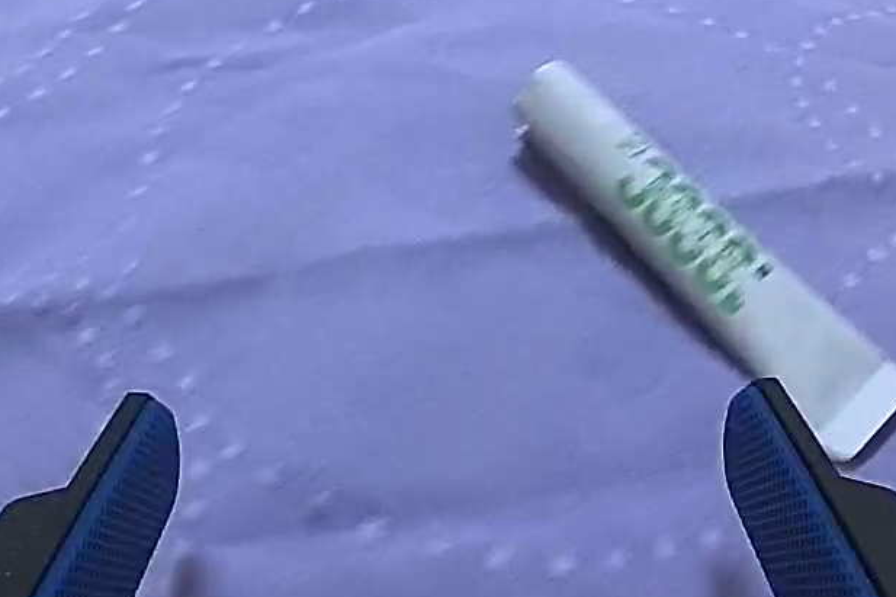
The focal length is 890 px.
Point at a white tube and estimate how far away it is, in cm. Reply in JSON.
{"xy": [787, 339], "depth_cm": 14.6}
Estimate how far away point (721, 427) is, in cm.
14.1
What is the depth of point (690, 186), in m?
0.162
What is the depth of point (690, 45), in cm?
20.9
